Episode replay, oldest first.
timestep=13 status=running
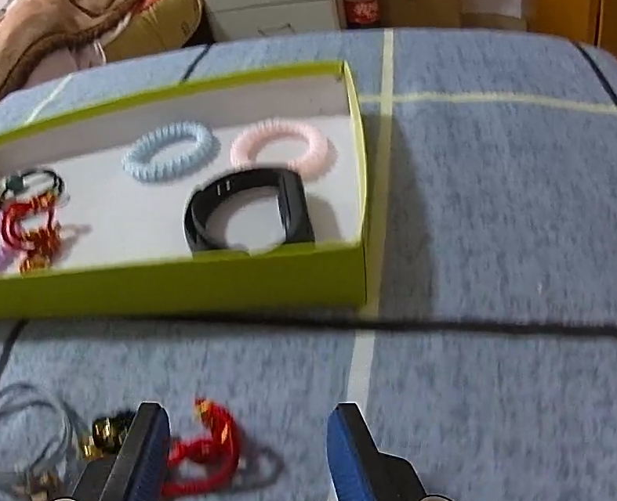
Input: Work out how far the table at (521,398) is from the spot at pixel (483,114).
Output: About 6.9 inches.
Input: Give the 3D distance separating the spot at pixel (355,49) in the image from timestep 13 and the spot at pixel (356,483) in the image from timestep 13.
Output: About 12.7 inches.
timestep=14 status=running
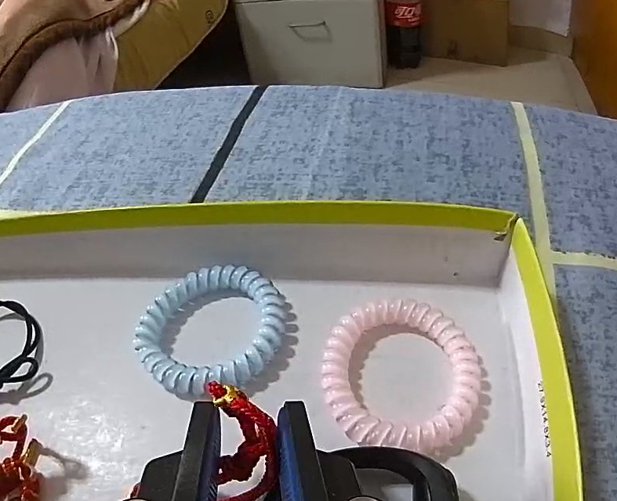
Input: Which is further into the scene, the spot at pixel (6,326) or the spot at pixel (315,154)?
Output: The spot at pixel (315,154).
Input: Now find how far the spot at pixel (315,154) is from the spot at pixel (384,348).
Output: About 4.5 inches.
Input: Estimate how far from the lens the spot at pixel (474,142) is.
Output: About 9.1 inches.
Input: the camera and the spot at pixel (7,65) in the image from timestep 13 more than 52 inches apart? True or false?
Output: False.
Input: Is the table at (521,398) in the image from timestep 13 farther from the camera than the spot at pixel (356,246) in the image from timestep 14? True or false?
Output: False.
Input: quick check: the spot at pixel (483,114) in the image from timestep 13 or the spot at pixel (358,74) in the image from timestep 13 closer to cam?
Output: The spot at pixel (483,114) in the image from timestep 13.
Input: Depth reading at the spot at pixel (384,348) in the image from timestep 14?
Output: About 6.1 inches.
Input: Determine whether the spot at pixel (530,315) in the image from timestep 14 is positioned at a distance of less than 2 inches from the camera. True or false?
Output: False.
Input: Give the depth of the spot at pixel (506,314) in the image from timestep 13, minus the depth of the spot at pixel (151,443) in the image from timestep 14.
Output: 1.0 inches.
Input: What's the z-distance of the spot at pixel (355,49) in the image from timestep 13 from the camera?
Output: About 13.4 inches.
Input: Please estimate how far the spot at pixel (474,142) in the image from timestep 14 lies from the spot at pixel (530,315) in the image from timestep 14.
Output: About 4.7 inches.
